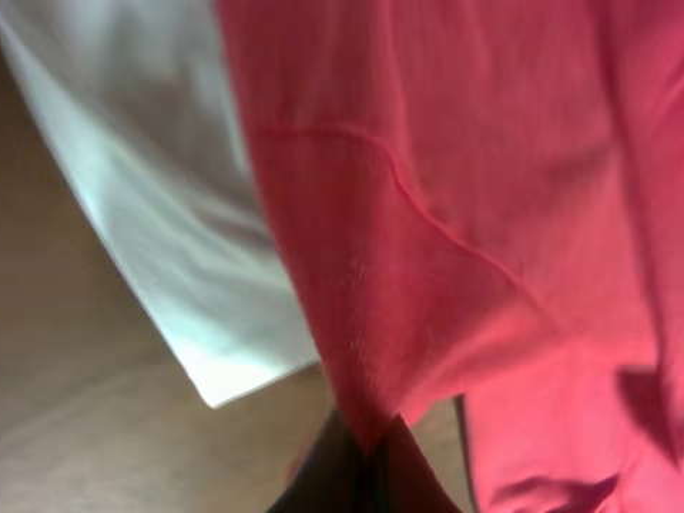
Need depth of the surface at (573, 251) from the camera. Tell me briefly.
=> 19.0 centimeters.
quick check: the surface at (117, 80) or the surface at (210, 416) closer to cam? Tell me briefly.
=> The surface at (117, 80) is in front.
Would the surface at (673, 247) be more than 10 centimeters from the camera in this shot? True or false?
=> True
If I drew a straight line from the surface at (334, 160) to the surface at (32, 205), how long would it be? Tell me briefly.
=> About 11.6 centimeters.
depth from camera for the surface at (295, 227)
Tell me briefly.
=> Close to 18.1 centimeters.
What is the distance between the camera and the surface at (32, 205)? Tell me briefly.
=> It's about 17.9 centimeters away.
